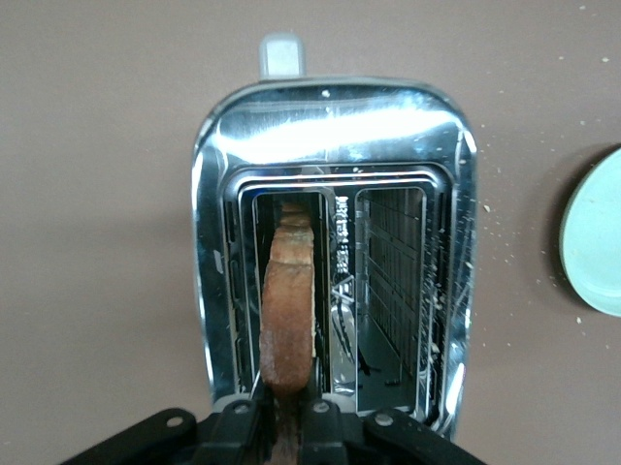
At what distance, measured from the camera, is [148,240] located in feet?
1.190

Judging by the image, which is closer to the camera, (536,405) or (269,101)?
(269,101)

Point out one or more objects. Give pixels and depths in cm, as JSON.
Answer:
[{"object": "pale green plate", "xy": [598, 232], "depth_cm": 41.1}, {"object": "toaster", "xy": [330, 107], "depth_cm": 17.8}]

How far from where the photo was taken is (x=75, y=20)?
31.5cm

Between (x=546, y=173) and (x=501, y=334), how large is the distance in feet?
0.610

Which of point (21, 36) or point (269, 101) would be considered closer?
point (269, 101)

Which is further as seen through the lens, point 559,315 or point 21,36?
point 559,315

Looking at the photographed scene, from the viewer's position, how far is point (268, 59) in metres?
0.221

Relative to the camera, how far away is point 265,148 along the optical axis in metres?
0.179

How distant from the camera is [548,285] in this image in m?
0.424

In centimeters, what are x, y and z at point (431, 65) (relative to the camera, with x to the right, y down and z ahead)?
(11.3, -16.4, 35.7)

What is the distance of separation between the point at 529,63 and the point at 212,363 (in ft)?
1.299

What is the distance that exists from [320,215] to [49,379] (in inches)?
14.45

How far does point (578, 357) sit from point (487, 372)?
0.385 ft

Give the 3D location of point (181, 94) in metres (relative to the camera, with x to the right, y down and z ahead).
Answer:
(-0.119, -0.129, 0.337)

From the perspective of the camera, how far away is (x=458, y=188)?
19.5cm

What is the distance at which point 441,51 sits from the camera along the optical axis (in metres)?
0.356

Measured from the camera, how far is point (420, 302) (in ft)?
0.687
